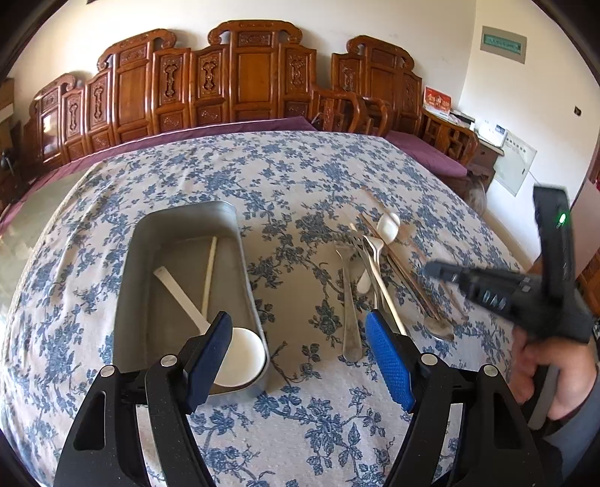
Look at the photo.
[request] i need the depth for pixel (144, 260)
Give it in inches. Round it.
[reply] I'd estimate 9 inches.
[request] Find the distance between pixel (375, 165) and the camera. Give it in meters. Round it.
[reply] 0.51 meters.
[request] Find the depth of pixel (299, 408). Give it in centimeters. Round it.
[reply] It's roughly 16 centimeters from the lens.
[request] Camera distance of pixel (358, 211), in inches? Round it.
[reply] 14 inches or so.
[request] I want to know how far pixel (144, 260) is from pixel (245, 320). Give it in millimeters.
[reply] roughly 139 millimeters
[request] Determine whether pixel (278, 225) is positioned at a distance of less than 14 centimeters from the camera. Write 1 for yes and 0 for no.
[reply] 0
